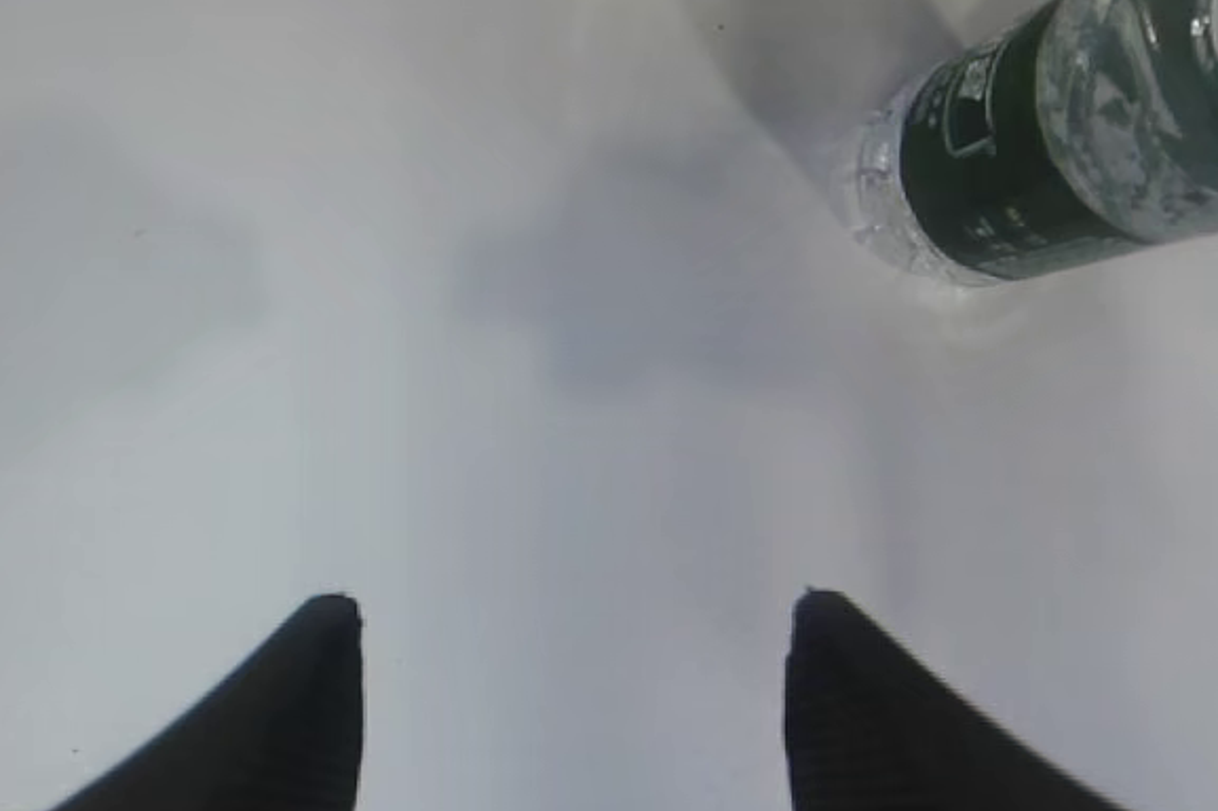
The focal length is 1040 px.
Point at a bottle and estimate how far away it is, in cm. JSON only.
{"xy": [1071, 144], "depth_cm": 19.1}
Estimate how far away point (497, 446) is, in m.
0.254
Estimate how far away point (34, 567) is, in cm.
23.5
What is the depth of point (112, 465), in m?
0.238
